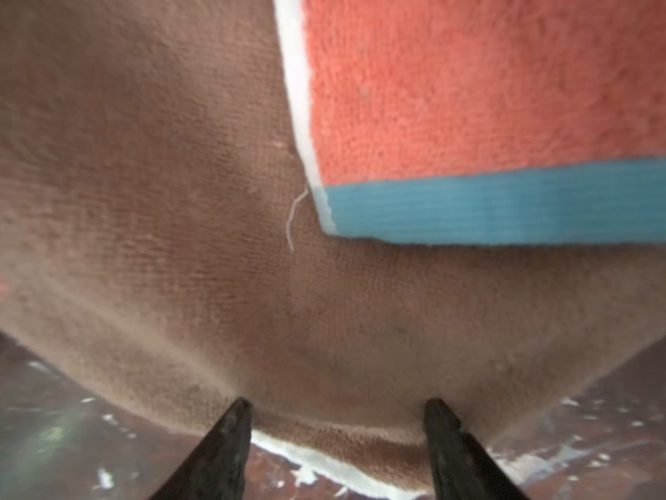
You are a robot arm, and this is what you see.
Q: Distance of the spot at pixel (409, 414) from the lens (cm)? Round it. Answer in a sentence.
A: From where the picture was taken, the spot at pixel (409, 414) is about 9 centimetres away.
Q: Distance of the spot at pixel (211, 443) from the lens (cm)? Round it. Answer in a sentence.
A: From where the picture was taken, the spot at pixel (211, 443) is about 7 centimetres away.
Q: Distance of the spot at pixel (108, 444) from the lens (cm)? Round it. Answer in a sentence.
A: From where the picture was taken, the spot at pixel (108, 444) is about 11 centimetres away.
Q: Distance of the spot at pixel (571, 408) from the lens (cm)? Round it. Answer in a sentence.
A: From where the picture was taken, the spot at pixel (571, 408) is about 9 centimetres away.
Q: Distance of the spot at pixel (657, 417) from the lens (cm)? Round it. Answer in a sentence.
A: From where the picture was taken, the spot at pixel (657, 417) is about 9 centimetres away.
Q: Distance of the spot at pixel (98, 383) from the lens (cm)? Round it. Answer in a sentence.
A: From where the picture was taken, the spot at pixel (98, 383) is about 9 centimetres away.
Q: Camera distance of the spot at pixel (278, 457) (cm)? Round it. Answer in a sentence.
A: The distance from the camera to the spot at pixel (278, 457) comes out to 11 centimetres.
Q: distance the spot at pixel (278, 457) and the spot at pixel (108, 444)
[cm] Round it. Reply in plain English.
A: Straight-line distance, the spot at pixel (278, 457) to the spot at pixel (108, 444): 7 centimetres.
